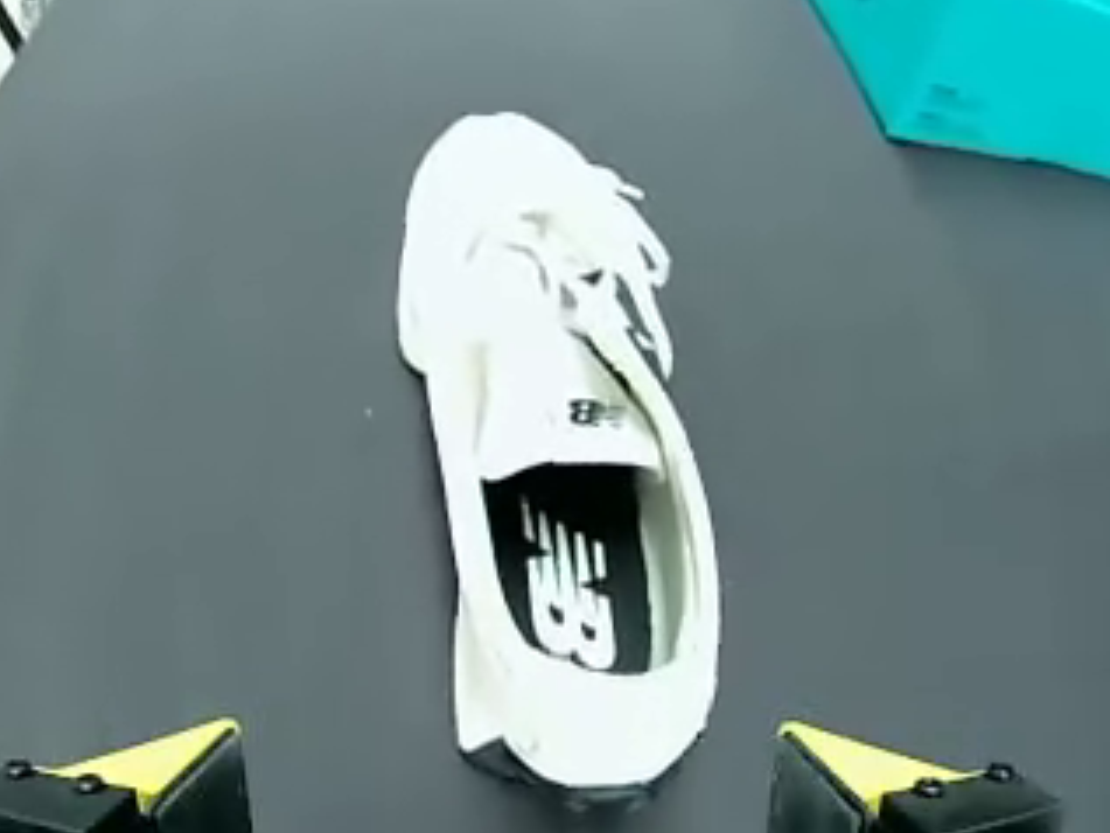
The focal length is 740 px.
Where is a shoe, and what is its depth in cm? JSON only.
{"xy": [533, 271], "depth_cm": 24.6}
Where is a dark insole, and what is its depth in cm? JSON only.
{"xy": [565, 519], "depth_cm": 26.0}
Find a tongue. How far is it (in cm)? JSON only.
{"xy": [555, 411], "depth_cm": 21.1}
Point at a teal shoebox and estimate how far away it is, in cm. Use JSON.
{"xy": [1013, 96], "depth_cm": 33.0}
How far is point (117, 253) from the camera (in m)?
0.361
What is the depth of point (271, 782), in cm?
26.0
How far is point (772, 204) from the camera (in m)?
0.360
